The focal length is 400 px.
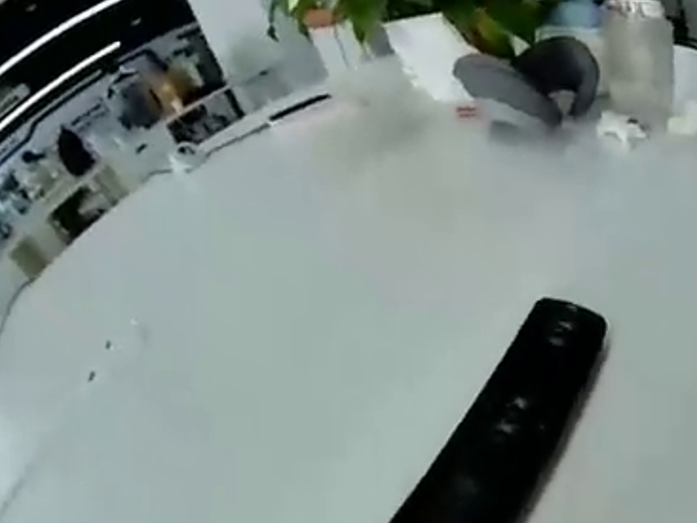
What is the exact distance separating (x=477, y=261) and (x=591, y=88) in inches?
11.17

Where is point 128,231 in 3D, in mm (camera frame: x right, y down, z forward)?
(-323, -62, 534)

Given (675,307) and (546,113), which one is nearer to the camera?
(675,307)

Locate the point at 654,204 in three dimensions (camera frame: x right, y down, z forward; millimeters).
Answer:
(212, -56, 223)

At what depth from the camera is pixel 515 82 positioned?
301 millimetres

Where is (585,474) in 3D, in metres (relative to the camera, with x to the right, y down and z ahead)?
(0.091, 0.074, 0.115)

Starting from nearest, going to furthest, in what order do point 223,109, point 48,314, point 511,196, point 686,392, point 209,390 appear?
point 686,392
point 209,390
point 511,196
point 48,314
point 223,109

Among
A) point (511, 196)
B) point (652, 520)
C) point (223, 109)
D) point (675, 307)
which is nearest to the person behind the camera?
point (652, 520)

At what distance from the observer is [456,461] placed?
0.421ft

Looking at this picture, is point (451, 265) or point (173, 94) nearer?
point (451, 265)

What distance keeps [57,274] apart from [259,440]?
606 millimetres

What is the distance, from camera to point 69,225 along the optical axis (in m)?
2.85

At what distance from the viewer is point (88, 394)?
0.850ft

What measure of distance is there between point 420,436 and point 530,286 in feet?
0.34

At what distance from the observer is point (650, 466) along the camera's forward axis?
0.349ft

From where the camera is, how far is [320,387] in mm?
191

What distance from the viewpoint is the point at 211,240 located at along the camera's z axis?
37.4 centimetres

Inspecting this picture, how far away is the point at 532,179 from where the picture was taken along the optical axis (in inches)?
11.14

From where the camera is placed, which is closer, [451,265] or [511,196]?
[451,265]

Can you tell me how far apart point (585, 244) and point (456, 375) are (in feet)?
0.40

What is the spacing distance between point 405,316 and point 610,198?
0.18m

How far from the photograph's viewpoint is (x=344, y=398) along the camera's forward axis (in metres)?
0.18

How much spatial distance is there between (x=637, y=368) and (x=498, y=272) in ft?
0.31
